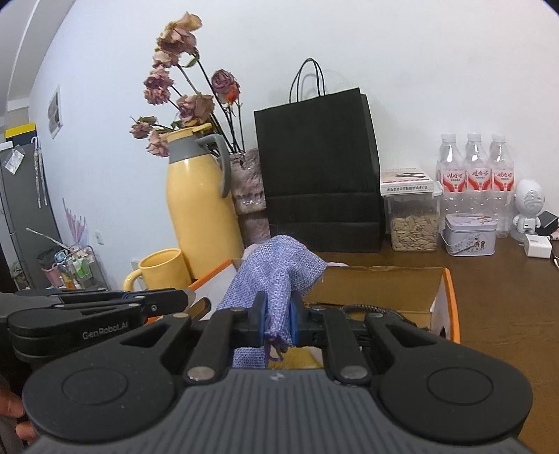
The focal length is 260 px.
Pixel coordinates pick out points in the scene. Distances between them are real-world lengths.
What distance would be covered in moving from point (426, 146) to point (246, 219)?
1.492 feet

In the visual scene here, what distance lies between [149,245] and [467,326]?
1186 mm

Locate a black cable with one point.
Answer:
(377, 309)

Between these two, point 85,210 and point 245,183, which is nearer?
point 245,183

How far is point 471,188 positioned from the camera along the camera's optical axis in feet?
1.390

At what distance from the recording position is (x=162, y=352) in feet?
0.199

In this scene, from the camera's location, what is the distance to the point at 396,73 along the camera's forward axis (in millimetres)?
452

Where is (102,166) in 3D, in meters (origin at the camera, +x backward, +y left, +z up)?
(-1.085, 0.902, 0.343)

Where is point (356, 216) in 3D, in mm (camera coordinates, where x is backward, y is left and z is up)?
(-502, -155, 34)

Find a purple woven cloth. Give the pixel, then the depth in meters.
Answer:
(275, 275), 0.147 meters

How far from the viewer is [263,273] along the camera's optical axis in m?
0.153

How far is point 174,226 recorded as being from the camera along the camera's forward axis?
0.516 m

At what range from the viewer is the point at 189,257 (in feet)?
1.688

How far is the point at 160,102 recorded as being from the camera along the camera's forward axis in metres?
0.558

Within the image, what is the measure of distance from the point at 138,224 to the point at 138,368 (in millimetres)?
1194

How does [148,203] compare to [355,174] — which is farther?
[148,203]

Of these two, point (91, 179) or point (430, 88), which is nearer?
point (430, 88)

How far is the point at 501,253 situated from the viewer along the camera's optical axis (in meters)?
0.369

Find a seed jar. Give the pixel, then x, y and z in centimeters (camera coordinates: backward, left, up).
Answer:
[414,227], at (-44.9, -25.7, 1.2)

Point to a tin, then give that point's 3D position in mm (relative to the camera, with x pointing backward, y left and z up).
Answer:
[470,233], at (-385, -351, 0)
